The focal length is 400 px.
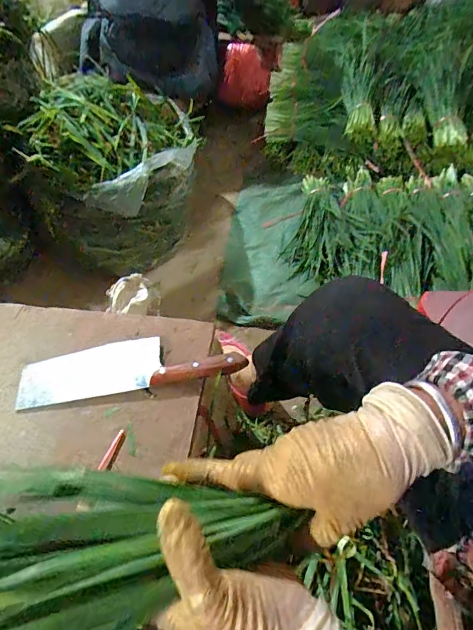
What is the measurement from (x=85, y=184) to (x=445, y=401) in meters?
0.914

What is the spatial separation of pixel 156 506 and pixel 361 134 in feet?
4.638

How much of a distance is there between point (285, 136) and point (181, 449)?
4.294ft

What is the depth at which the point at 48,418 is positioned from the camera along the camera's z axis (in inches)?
18.70

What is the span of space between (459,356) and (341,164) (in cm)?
125.3

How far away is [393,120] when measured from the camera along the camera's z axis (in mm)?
1357

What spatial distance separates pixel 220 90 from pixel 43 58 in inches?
21.95

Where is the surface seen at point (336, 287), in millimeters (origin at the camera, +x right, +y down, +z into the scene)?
(123, -34, 489)

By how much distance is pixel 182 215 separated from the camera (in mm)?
1141

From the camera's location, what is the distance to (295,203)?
1324 mm

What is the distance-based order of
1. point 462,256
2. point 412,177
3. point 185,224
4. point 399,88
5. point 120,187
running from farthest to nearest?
1. point 399,88
2. point 412,177
3. point 185,224
4. point 462,256
5. point 120,187

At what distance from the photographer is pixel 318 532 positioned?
10.40 inches

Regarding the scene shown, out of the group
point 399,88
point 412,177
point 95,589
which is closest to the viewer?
point 95,589

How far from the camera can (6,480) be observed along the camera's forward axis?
0.426 metres

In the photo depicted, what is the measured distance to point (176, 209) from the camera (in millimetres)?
1119

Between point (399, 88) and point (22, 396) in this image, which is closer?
point (22, 396)

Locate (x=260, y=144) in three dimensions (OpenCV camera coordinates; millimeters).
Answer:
(85, -609, 1414)

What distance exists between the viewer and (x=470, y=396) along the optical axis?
0.269 metres

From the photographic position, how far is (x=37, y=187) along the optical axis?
97.8 centimetres

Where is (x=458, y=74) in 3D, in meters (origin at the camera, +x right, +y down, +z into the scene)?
(0.833, -0.904, 1.492)

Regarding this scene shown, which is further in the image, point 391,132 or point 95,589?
point 391,132

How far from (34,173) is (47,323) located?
56.4 cm

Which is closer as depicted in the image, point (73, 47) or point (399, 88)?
point (73, 47)
